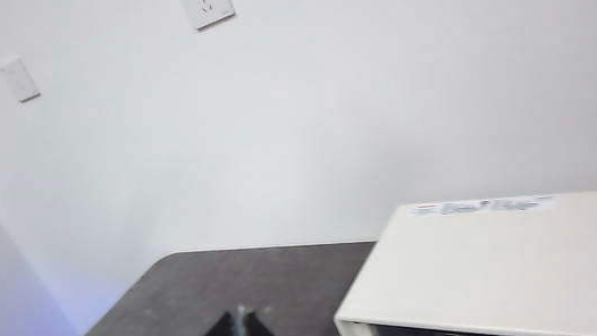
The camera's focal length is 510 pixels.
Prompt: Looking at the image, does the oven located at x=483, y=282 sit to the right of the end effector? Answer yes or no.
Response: yes

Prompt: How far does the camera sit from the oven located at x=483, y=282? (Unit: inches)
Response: about 18.2 in

